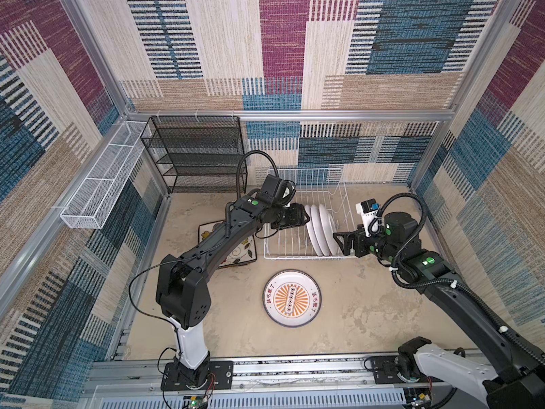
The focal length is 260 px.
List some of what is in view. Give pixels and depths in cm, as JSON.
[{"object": "black wire shelf", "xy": [193, 154], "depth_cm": 111.3}, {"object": "aluminium base rail", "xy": [333, 383], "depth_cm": 74.2}]
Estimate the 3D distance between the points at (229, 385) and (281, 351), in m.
0.171
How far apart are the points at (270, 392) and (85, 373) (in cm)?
53.7
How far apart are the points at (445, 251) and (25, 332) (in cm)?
132.6
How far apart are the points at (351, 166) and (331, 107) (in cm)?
32.0
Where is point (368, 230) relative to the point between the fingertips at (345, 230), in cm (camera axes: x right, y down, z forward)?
3.0, -1.0, -11.2
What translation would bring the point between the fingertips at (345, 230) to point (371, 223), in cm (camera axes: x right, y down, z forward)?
3.7, -2.7, -11.7
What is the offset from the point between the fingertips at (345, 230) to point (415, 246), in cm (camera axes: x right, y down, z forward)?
10.2, 2.0, -20.1
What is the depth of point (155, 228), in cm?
115.3
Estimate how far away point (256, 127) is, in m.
1.029
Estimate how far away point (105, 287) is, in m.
0.838
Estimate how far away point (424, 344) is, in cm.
66.0
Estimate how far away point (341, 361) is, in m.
0.788
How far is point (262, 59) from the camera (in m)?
0.821
